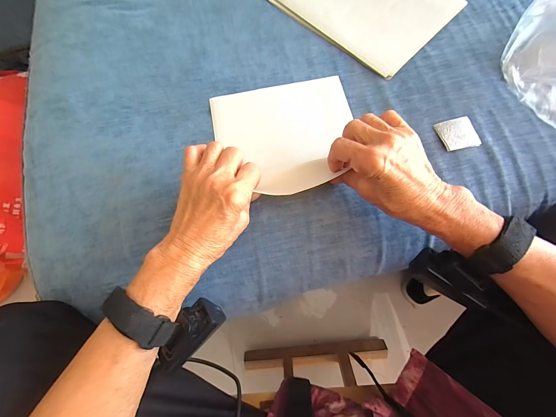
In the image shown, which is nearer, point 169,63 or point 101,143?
point 101,143

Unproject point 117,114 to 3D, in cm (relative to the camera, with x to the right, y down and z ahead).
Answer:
(-22.5, -13.2, 36.6)

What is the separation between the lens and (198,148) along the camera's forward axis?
0.910ft

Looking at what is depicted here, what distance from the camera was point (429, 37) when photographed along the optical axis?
389 mm

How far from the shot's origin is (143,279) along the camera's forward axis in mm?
230

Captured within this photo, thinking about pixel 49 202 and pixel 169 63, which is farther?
pixel 169 63

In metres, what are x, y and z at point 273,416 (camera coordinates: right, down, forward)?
(-0.006, 0.253, 0.318)

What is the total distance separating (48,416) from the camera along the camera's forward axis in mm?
187

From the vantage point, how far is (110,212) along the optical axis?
12.56 inches

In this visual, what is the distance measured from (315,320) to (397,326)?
20.4cm

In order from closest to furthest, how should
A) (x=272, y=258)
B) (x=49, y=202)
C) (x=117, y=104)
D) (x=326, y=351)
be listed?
1. (x=272, y=258)
2. (x=49, y=202)
3. (x=117, y=104)
4. (x=326, y=351)

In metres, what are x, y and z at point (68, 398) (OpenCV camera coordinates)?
(-0.154, 0.140, 0.192)

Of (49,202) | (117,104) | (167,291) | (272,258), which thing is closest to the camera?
(167,291)

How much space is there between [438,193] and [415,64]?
0.784 feet

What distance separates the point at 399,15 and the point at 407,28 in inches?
1.17

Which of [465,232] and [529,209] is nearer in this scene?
[465,232]

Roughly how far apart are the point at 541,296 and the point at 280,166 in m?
0.27

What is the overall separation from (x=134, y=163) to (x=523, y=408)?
0.51m

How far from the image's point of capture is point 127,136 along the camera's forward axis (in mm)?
356

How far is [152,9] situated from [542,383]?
696 millimetres

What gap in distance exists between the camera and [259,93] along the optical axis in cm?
37.4

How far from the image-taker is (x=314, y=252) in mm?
307

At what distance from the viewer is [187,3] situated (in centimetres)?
42.8
